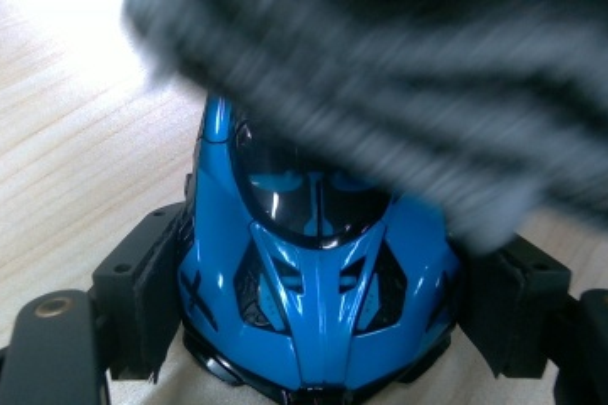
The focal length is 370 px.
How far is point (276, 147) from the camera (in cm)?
8.3
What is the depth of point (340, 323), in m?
0.070
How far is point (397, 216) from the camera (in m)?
0.078
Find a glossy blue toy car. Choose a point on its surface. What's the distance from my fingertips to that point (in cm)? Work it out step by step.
Where the fingertips would meet: pixel (308, 226), depth ~ 11.4 cm
Glossy blue toy car: pixel (318, 270), depth ~ 7.3 cm
Ahead = object depth - fingertip depth = 7.3 - 11.4 = -4.1 cm
Right of the fingertips ~ -0.1 cm
Down from the fingertips ~ 0.6 cm
Straight-line distance = sqrt(ahead**2 + right**2 + down**2) = sqrt((-4.1)**2 + (-0.1)**2 + 0.6**2) = 4.1 cm
